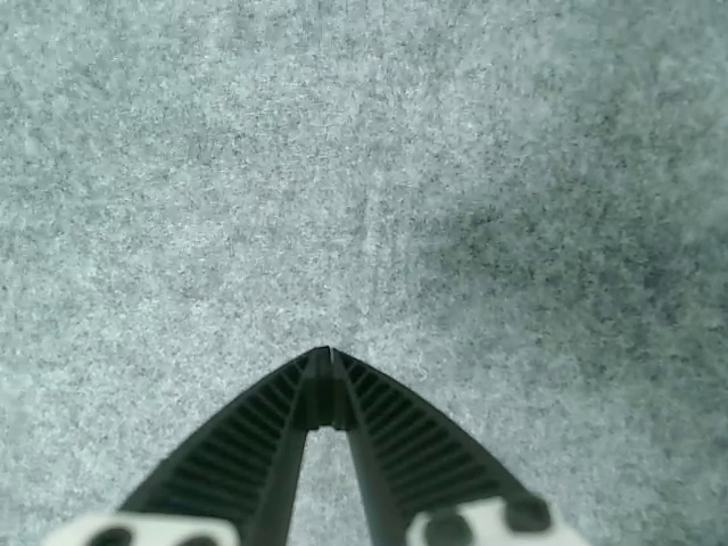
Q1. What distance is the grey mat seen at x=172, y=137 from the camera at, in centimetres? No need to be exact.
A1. 20

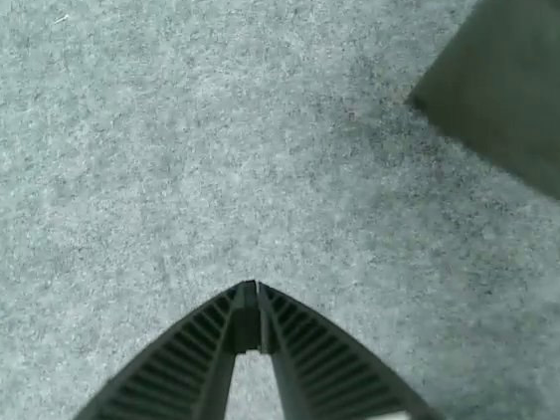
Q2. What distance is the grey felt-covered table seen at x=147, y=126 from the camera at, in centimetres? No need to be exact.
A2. 28

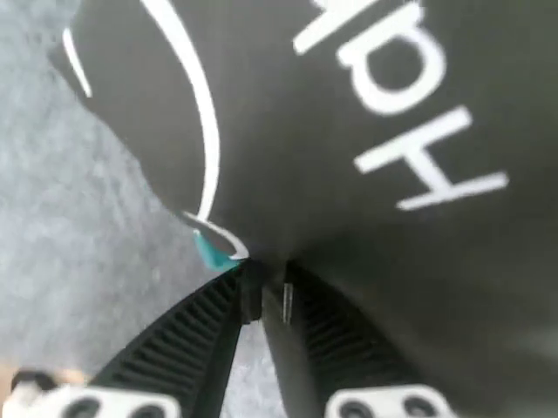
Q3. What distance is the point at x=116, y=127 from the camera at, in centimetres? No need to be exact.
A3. 15

